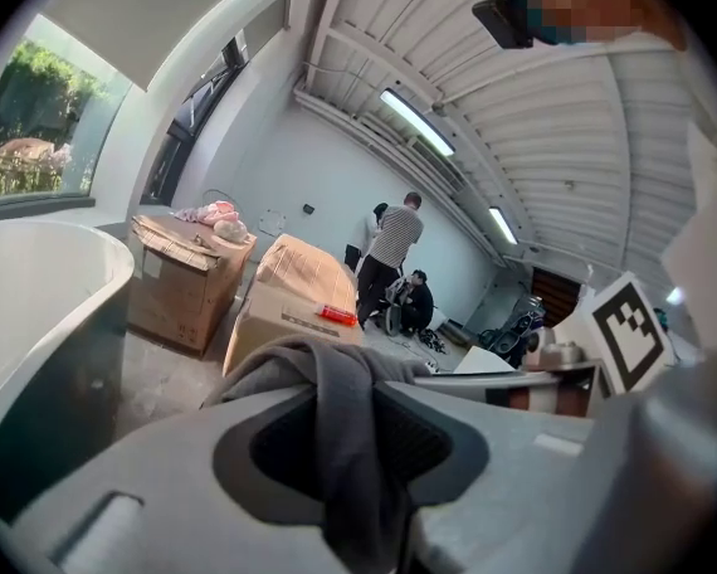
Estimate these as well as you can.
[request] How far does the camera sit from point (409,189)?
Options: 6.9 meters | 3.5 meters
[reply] 3.5 meters
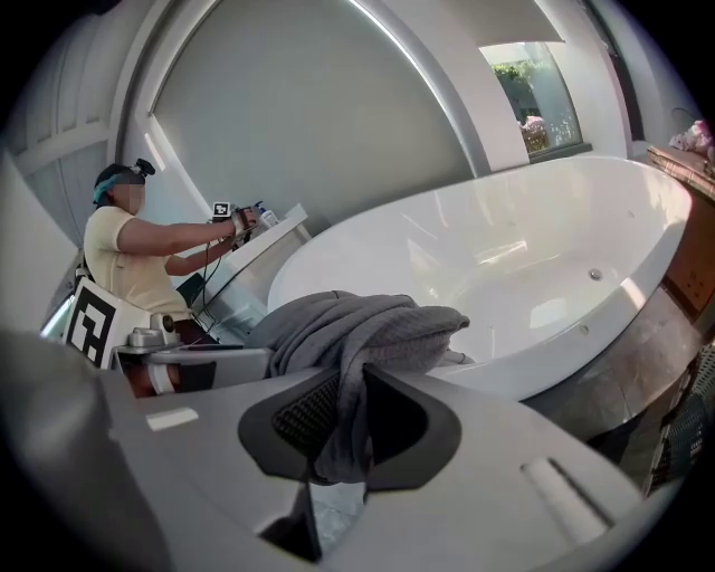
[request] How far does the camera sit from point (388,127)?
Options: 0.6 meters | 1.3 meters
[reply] 0.6 meters
